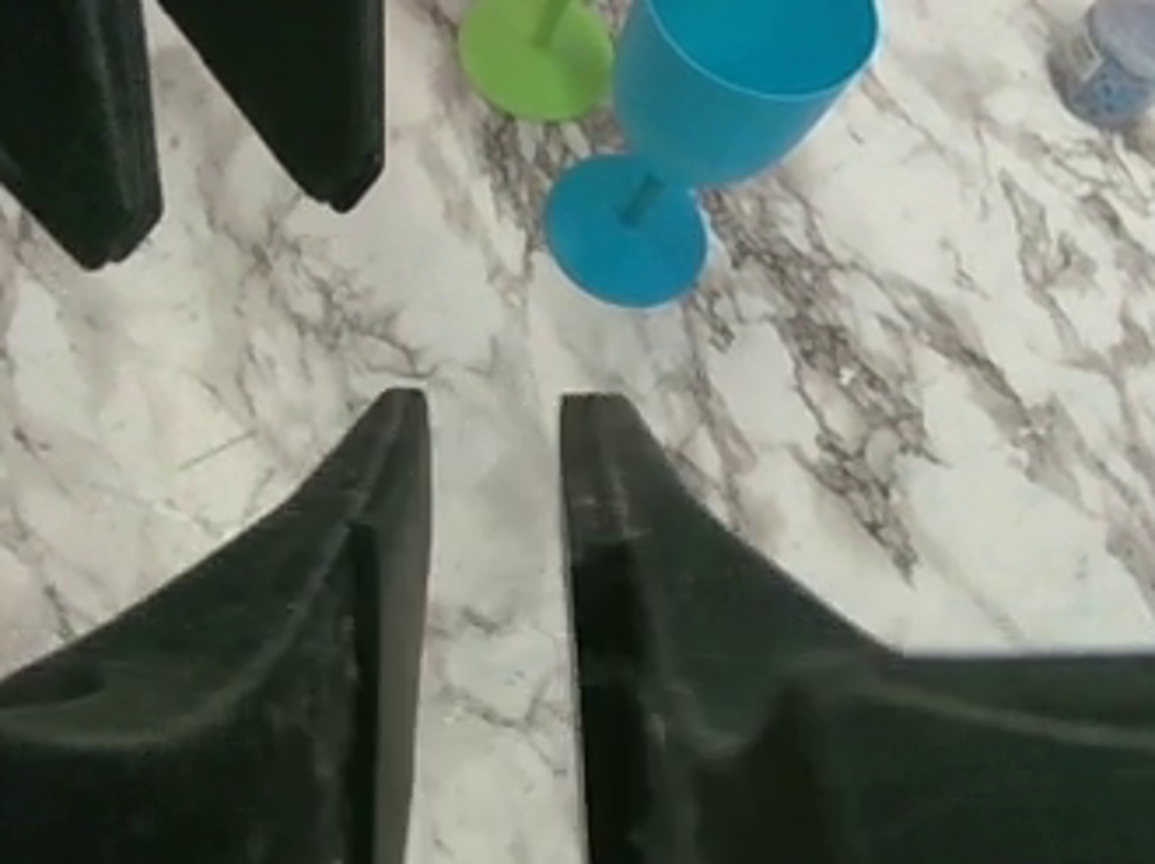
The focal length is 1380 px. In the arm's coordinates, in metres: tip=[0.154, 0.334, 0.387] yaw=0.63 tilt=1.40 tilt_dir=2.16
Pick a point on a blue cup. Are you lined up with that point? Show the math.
Blue cup: pixel (750, 26)
Going straight down, the gripper lands at: (255, 824)
Offset right in the image ~ 0.150 m
Offset up in the image ~ 0.270 m
Image right, in the arm's axes = (cos(yaw), sin(yaw)) = (cos(0.63), sin(0.63)) = (0.808, 0.589)
Image up, in the arm's axes = (-sin(yaw), cos(yaw)) = (-0.589, 0.808)
Move = offset right * image right + offset up * image up = 0.150 * (0.808, 0.589) + 0.270 * (-0.589, 0.808) = (-0.038, 0.307) m
Target = tip + move = (0.154, 0.334) + (-0.038, 0.307) = (0.116, 0.641) m
Distance to move = sqrt((-0.038)**2 + 0.307**2) = 0.309 m
Lined up (within 0.02 m)? 0.309 >= 0.02, so no
